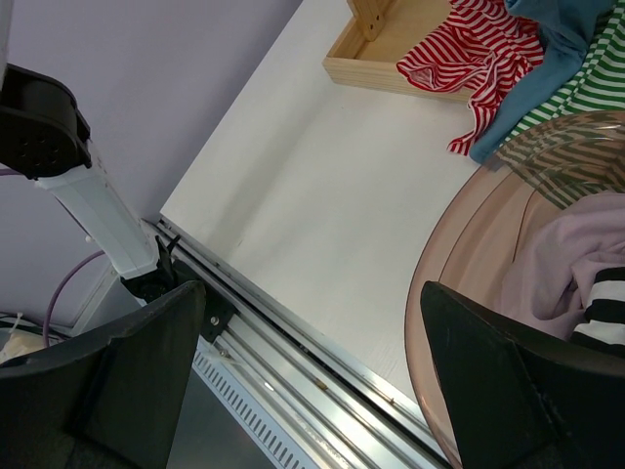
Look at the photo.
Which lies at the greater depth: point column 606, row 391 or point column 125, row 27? point column 125, row 27
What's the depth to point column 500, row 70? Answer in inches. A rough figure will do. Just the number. 18
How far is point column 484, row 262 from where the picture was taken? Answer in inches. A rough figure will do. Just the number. 17
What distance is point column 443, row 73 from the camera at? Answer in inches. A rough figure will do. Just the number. 20
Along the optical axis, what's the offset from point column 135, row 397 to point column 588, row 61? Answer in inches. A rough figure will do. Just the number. 12
